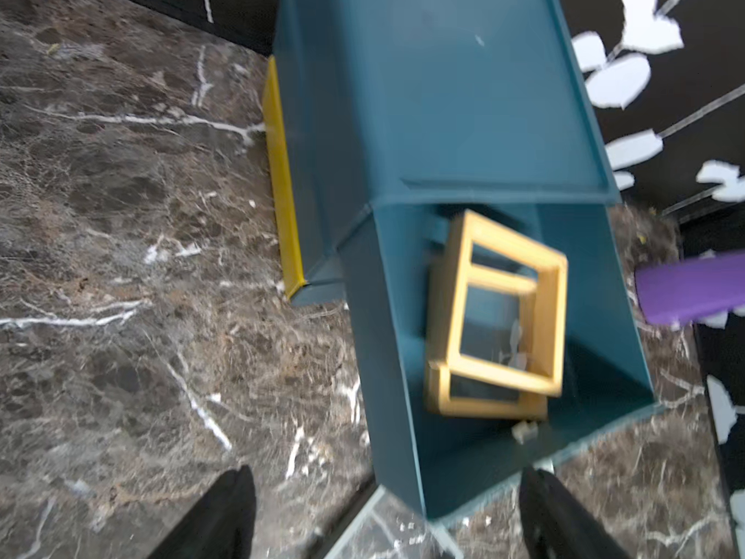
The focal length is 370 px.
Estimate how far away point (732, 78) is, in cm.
45.0
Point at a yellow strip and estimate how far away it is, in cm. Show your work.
Pixel: (292, 269)
Endpoints: (266, 78), (296, 292)
Span in the image = √((296 − 266)² + (292 − 78)²) = 216 px
Physical span ≈ 20.0 cm
Depth = focal length × physical span ÷ span in the image = 370 × 20.0 ÷ 216 = 34.3 cm
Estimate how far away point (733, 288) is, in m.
0.514
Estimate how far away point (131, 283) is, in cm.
30.9
